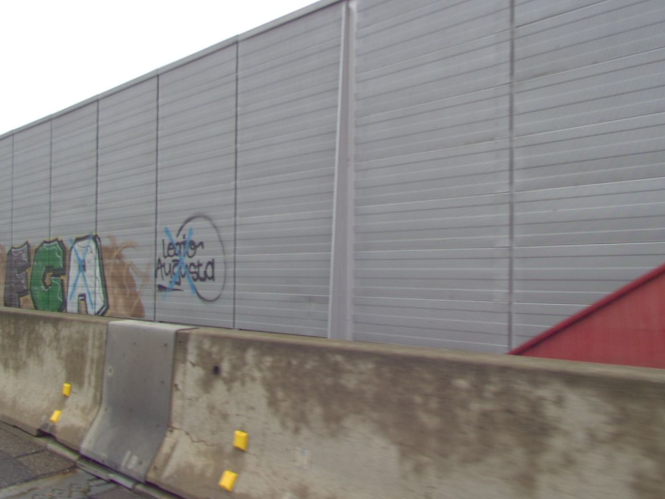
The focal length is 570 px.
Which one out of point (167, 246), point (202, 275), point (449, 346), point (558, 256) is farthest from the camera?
point (167, 246)

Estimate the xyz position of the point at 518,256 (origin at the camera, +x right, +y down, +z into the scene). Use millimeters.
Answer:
(1701, 65, 5269)

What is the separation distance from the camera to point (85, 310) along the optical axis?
34.9 feet

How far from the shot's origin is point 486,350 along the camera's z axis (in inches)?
213

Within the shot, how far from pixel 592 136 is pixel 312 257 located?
3.36 m

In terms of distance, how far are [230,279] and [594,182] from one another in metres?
4.84

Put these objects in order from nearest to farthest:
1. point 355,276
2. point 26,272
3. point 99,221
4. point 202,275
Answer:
point 355,276
point 202,275
point 99,221
point 26,272

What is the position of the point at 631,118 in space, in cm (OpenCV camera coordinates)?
(242, -103, 470)

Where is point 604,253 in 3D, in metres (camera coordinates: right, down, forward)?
(2.26, 0.04, 4.79)

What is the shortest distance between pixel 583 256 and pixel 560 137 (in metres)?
1.03

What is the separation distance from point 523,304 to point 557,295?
309 mm

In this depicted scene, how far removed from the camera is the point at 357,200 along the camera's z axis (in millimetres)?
6555

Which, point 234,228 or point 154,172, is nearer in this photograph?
point 234,228

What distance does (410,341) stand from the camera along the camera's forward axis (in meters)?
5.97

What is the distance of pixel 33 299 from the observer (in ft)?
39.9

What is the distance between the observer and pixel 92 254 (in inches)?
418

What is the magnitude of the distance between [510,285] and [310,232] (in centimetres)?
260

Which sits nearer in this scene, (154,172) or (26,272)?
(154,172)

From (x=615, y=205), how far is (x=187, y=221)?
19.5 feet

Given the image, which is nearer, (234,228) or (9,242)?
(234,228)

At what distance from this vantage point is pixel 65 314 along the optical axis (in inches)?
437

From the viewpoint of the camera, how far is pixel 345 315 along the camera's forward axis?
652 centimetres

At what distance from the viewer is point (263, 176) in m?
7.58
